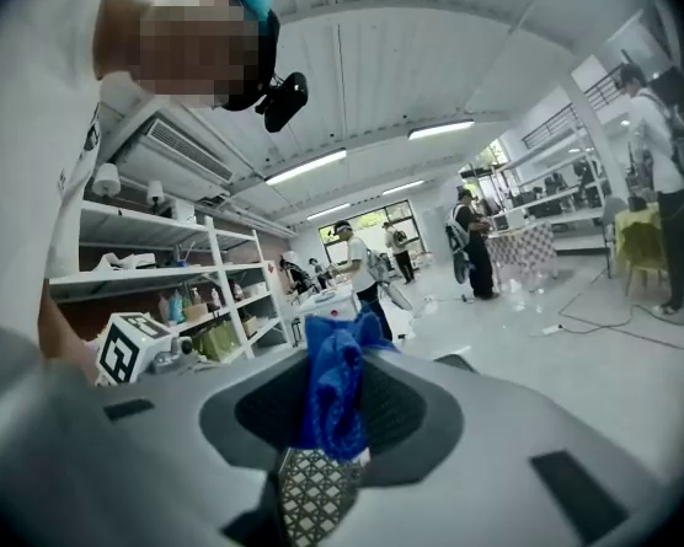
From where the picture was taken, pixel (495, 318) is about 1.72 metres away.
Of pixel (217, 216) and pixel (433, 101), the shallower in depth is pixel (433, 101).
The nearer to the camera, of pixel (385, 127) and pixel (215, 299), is pixel (215, 299).
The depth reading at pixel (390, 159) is 3.52 metres.
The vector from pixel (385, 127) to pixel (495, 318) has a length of 3.02 metres.
